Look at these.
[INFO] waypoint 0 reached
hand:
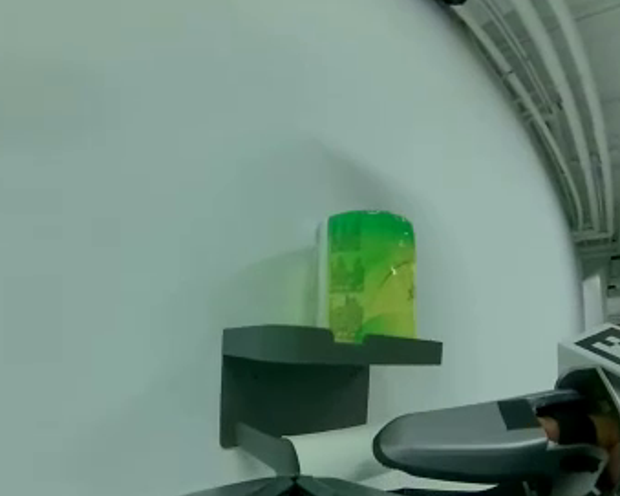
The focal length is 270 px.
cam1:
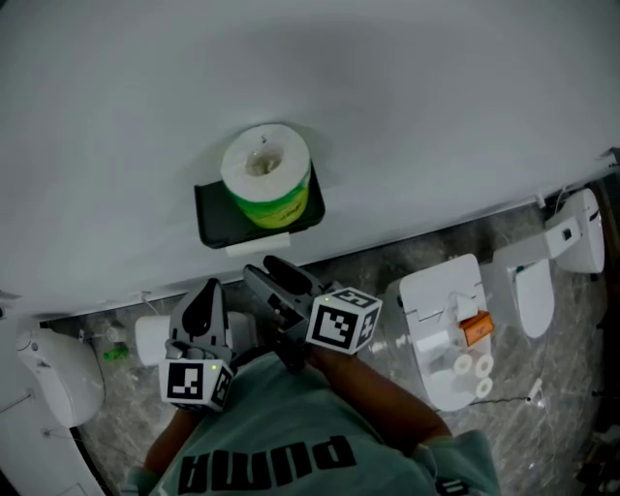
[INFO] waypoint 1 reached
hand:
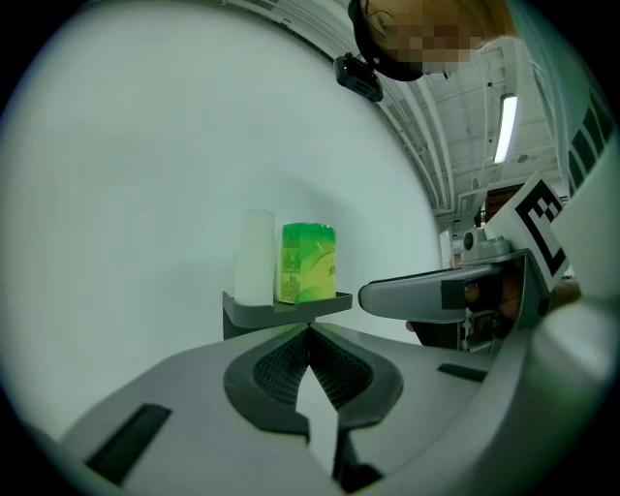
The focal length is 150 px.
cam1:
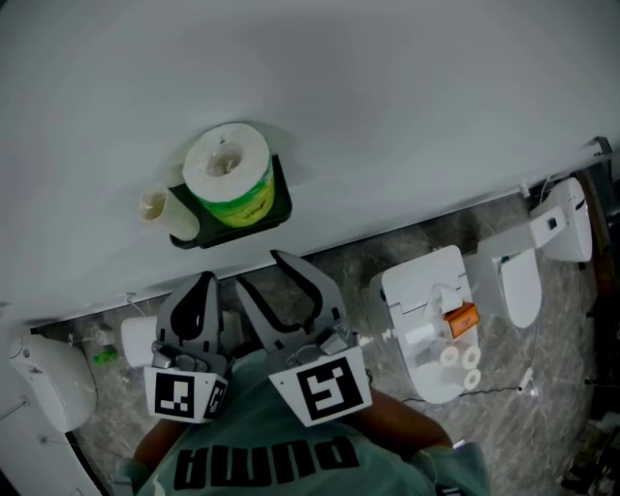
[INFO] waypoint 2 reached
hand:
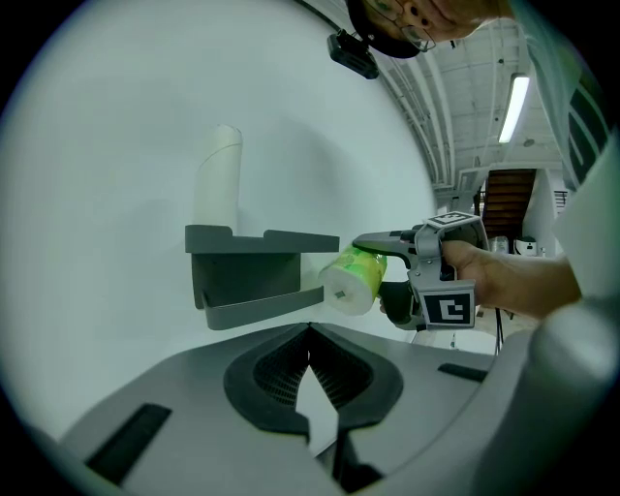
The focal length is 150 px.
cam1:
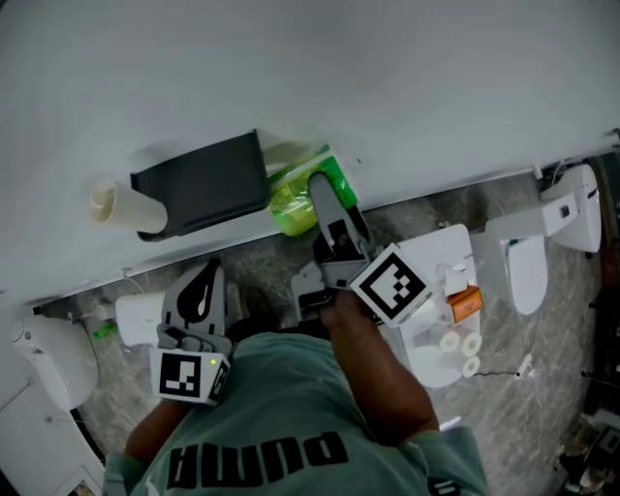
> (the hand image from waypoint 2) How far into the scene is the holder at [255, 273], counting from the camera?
20.3 cm.
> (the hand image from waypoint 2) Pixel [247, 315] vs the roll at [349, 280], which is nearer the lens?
Pixel [247, 315].
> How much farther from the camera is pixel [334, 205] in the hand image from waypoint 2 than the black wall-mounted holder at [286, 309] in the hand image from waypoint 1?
16.3 cm.
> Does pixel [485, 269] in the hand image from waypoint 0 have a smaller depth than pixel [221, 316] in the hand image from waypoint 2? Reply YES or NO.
NO.
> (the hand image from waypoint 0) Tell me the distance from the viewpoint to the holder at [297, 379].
22.5 cm.
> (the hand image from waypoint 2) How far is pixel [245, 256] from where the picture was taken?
19.3 cm.
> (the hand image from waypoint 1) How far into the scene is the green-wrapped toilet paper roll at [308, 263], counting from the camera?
17.2 cm.
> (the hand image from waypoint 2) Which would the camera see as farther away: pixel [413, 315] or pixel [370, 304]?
Pixel [370, 304].
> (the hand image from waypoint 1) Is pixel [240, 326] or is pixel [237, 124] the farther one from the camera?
Pixel [237, 124].
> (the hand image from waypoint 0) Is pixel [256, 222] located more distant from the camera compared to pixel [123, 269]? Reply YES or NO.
YES.
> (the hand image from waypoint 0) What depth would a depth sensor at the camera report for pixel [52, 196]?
15.6 cm.
